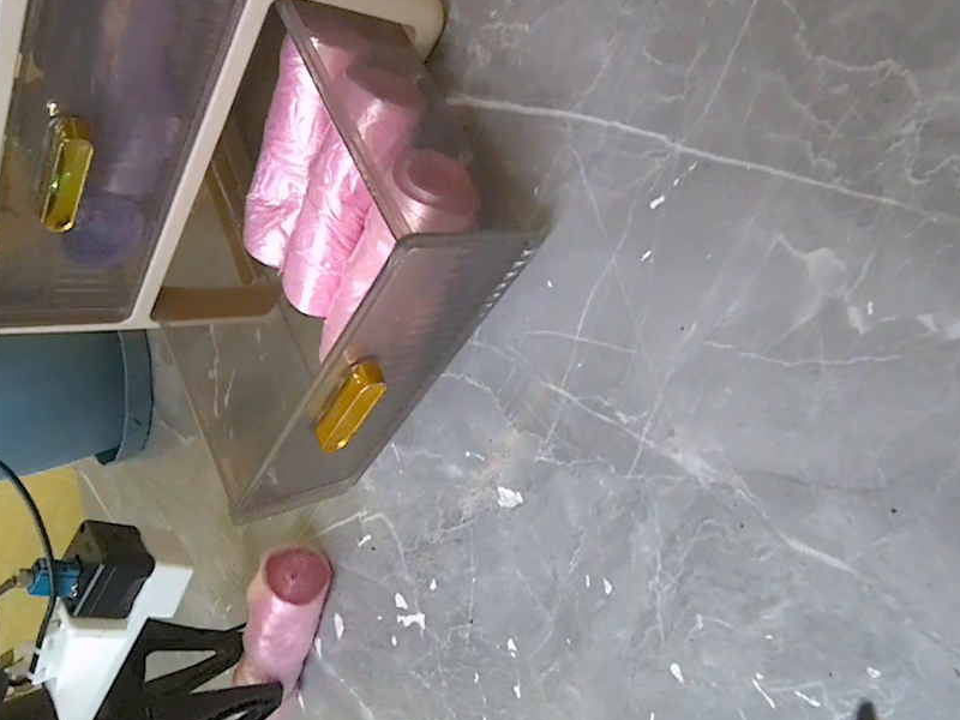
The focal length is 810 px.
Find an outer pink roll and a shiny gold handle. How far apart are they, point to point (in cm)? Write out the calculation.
Outer pink roll: at (295, 570), depth: about 43.1 cm
Shiny gold handle: at (72, 141), depth: about 30.1 cm
Difference in the image plane: about 19.1 cm
Depth difference = 43.1 - 30.1 = 13.0 cm
Total distance = sqrt(difference in the image plane^2 + depth difference^2) = sqrt(19.1^2 + 13.0^2) = 23.1 cm
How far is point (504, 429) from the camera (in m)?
0.34
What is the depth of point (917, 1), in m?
0.21
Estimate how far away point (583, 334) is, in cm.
30.5
